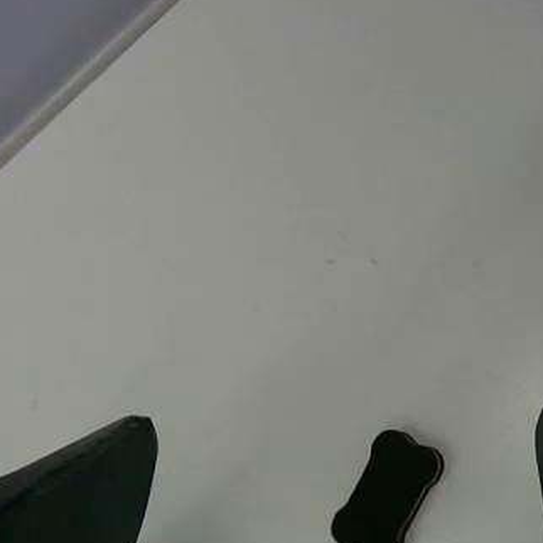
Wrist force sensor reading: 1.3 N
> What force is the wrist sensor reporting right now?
The wrist sensor is reporting a force of 1.3 N.
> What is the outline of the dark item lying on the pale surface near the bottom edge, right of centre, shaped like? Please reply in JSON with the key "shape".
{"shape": "bone"}
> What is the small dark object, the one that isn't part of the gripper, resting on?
It is resting on a pale, flat surface.
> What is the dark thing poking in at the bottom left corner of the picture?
It looks like one of the gripper's own fingers.
> Forward gap along the tool axis between gripper tips and the spot at (387, 494)?
Something like 0.091 m.
